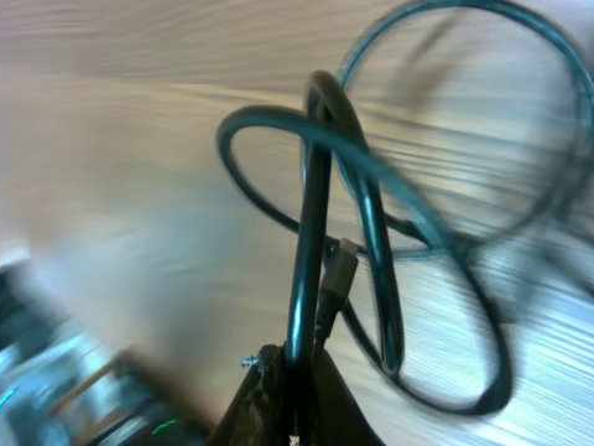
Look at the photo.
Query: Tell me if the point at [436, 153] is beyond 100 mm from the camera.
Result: Yes.
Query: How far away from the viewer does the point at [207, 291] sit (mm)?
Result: 373 mm.
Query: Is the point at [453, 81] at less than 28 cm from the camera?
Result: Yes.
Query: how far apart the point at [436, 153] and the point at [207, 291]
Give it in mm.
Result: 252 mm.
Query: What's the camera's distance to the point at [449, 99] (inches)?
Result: 7.2 in.
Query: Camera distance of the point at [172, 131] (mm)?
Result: 328 mm.
